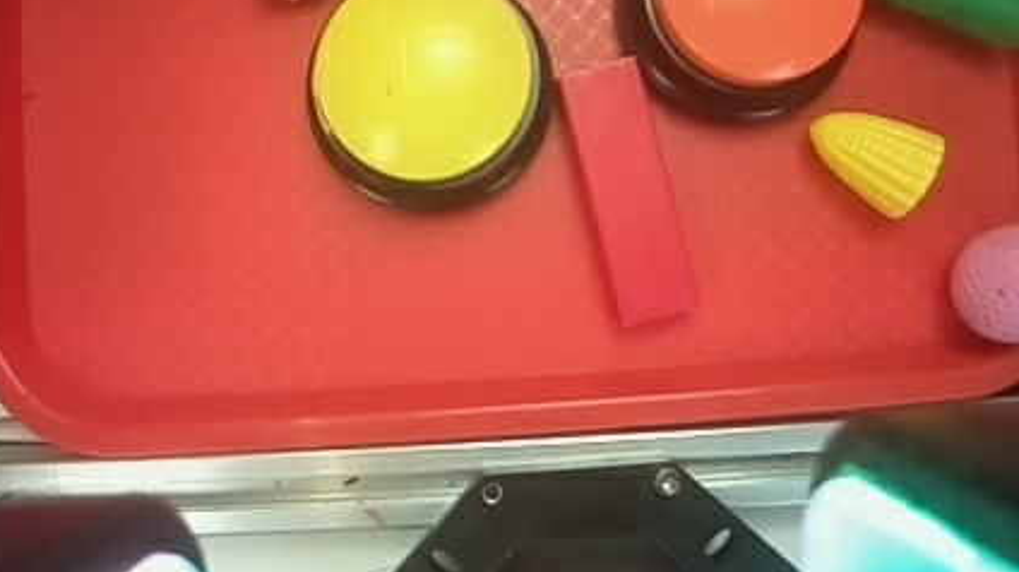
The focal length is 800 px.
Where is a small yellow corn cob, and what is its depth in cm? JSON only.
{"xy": [878, 162], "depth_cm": 26.9}
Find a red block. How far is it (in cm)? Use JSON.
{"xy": [630, 191], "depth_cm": 28.0}
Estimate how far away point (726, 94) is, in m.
0.271
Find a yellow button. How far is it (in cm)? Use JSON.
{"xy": [426, 75], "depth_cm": 25.6}
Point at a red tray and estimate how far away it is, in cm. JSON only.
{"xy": [152, 323], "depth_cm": 29.0}
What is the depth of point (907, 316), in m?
0.294
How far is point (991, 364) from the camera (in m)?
0.279
